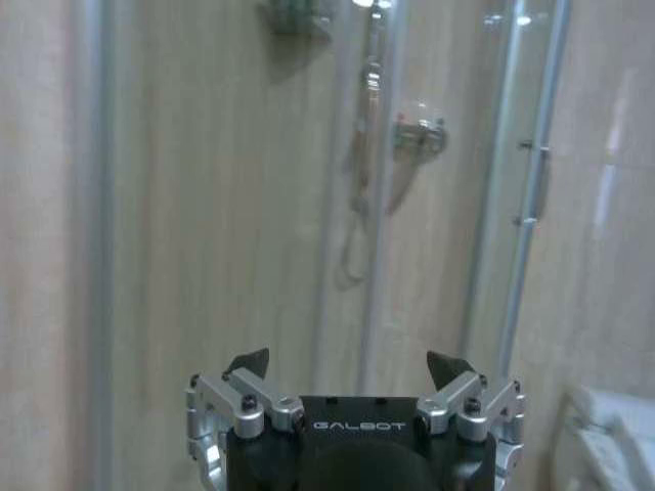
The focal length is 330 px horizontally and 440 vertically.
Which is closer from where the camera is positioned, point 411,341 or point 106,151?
point 106,151

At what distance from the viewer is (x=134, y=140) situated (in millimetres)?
467

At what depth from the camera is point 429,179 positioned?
129.8 cm

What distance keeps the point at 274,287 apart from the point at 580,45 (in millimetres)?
1328

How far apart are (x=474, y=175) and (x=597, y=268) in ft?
1.739

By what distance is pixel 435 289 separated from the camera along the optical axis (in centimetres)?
133.1

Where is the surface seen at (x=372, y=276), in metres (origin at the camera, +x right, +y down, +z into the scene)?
(0.153, 0.094, 1.362)

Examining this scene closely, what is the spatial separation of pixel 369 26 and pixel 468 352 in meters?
1.023

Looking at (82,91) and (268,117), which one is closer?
(82,91)

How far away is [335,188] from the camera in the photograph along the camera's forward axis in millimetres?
1348

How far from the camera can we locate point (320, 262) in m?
1.384

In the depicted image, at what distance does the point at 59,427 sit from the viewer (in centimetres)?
57.5

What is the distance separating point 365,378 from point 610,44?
128.2 centimetres

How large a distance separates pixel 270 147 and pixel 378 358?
78.6 centimetres

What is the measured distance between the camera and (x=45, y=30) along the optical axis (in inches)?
19.18

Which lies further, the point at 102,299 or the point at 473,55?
the point at 473,55

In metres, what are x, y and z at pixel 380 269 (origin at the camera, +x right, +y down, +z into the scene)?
(0.186, 0.072, 1.354)

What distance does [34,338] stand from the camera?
51.7 centimetres

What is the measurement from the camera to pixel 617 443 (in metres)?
1.054

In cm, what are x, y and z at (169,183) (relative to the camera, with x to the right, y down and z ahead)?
(-22.5, -6.3, 45.3)

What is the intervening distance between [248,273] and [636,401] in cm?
143.5
